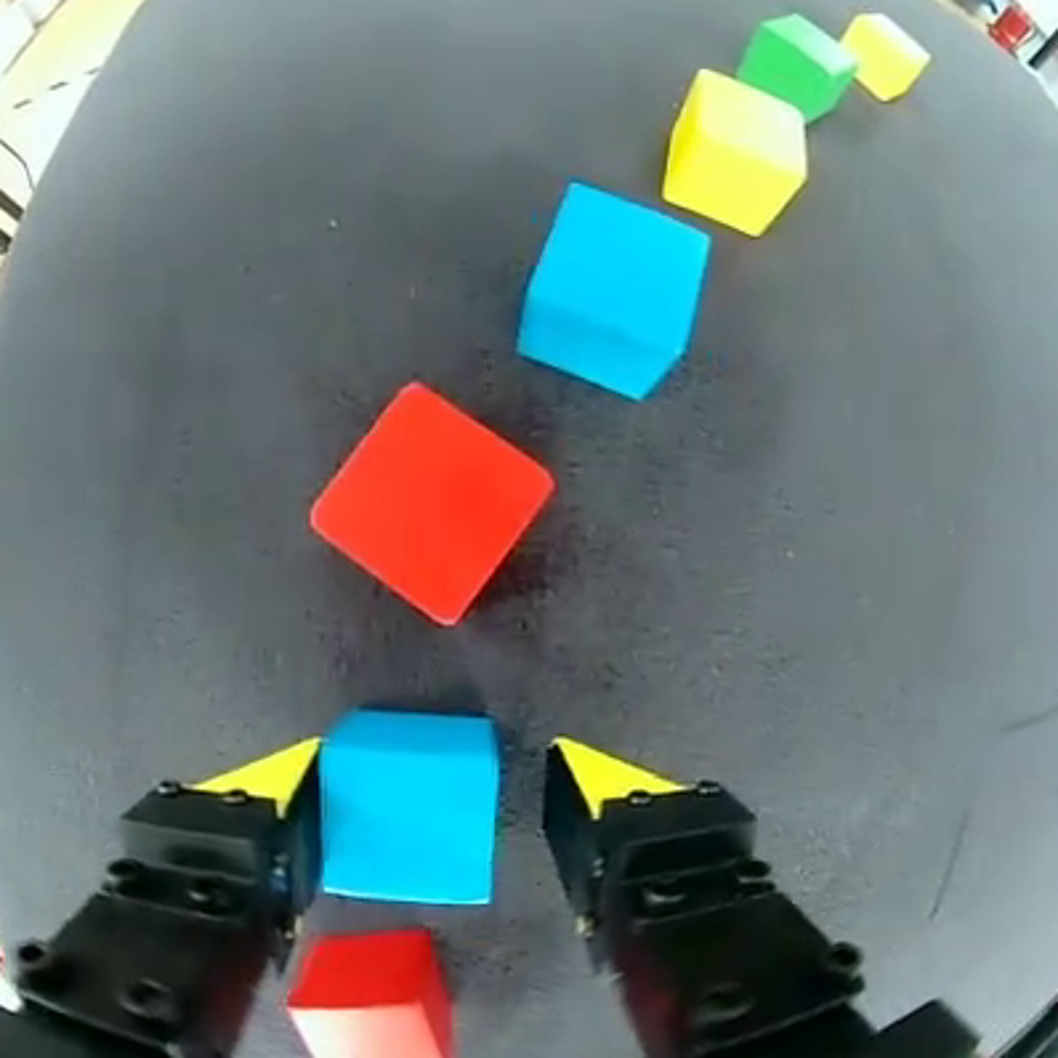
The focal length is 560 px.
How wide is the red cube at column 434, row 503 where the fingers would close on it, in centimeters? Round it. ~3 centimeters
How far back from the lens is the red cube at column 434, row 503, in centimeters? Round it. ~9 centimeters
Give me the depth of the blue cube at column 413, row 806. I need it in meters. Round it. ~0.08 meters
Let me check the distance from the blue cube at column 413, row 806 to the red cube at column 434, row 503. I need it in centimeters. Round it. ~5 centimeters
